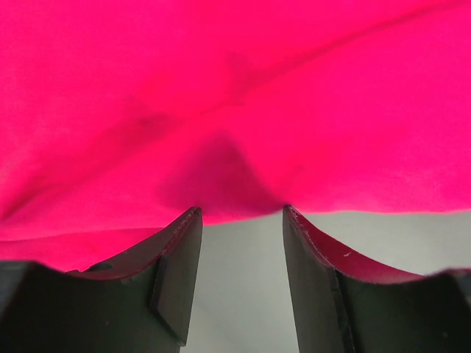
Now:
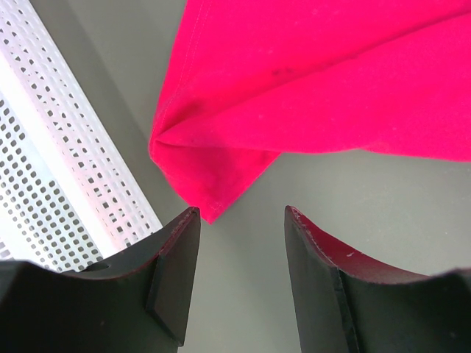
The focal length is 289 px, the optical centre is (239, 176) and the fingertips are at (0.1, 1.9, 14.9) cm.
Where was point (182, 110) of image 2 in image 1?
[26, 186]
